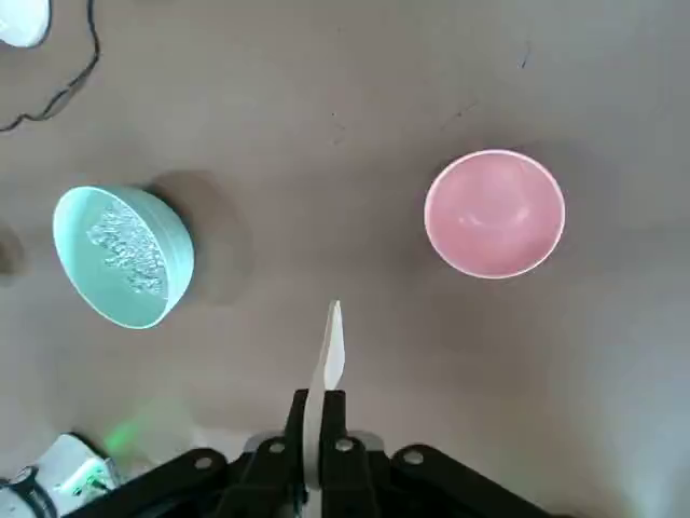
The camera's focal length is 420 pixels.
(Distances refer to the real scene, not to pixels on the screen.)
* **point <252, 248> ↔ point <166, 434> distance:** 0.510m
* **larger camera distance point <260, 366> or point <419, 100>:** Point <260, 366>
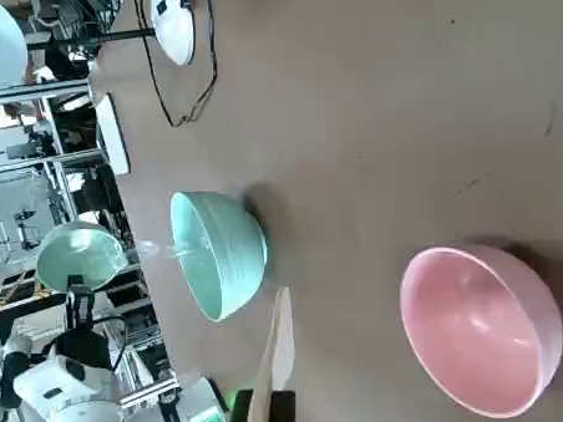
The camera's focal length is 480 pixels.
* **point <486, 344> ↔ point <376, 29> distance:** 0.263m
* **larger camera distance point <153, 214> or point <30, 390>:** Point <153, 214>
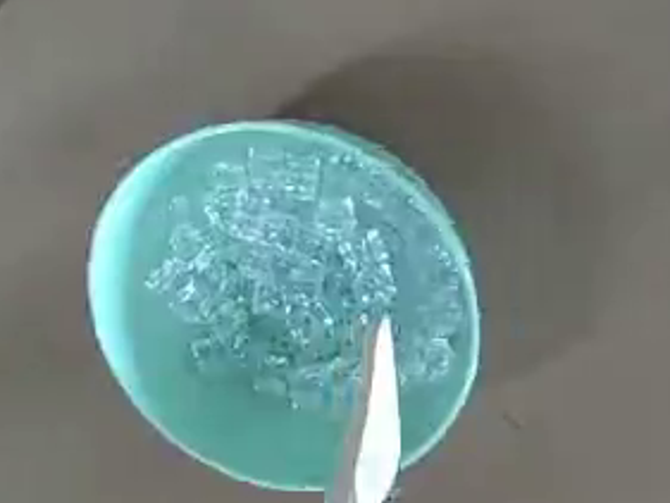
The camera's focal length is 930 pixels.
* **point <60, 79> ↔ point <132, 272> distance:** 0.134m
* **larger camera distance point <56, 256> or point <346, 20>:** Point <56, 256>
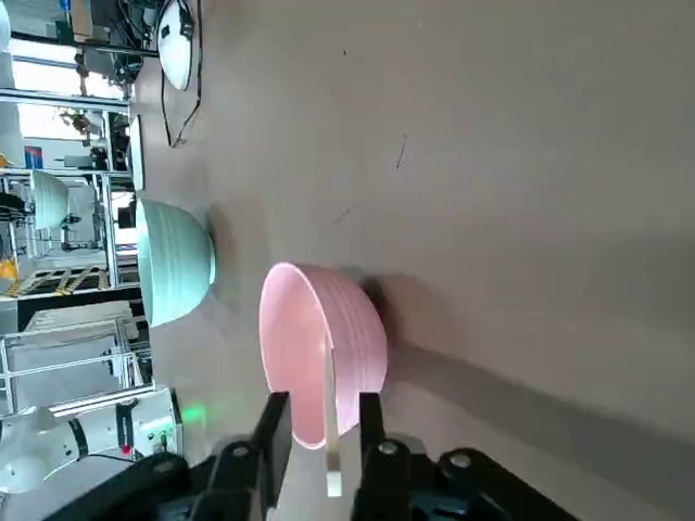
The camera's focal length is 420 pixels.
* **point <561, 488> ↔ point <514, 445> distance:** 0.026m
